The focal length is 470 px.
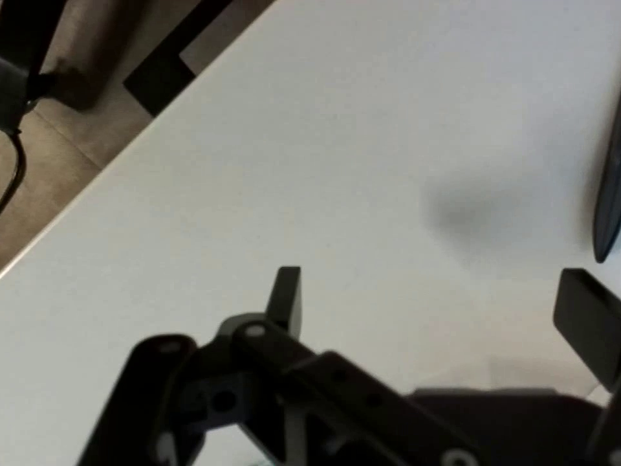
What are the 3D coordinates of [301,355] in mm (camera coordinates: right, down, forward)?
(-2, 26, 100)

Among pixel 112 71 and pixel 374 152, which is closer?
pixel 374 152

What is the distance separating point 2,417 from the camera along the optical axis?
24.1 centimetres

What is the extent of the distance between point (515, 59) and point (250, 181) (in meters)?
0.110

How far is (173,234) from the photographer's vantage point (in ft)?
0.653

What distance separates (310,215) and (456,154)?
64 millimetres

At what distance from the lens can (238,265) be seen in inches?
8.11

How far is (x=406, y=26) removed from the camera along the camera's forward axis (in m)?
0.165

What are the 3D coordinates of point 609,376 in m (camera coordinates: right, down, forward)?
(0.082, 0.039, 0.126)

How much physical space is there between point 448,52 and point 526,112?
3.9cm

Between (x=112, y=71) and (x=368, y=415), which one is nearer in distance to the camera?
(x=368, y=415)

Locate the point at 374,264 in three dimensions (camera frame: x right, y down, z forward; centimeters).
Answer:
(2.8, 1.4, 20.7)

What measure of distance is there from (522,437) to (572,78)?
0.145 meters

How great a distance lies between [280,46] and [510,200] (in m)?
0.111

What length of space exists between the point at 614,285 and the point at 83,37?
916 millimetres

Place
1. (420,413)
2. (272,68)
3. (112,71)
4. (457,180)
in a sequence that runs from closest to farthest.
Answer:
(420,413)
(272,68)
(457,180)
(112,71)

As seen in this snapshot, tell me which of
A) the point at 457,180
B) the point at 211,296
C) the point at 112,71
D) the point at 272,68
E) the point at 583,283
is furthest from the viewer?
the point at 112,71

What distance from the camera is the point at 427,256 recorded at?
0.207m

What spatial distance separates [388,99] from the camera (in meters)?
0.176

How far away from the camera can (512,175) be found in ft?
0.624

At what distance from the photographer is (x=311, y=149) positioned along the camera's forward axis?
184 mm

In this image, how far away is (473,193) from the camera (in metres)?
0.194
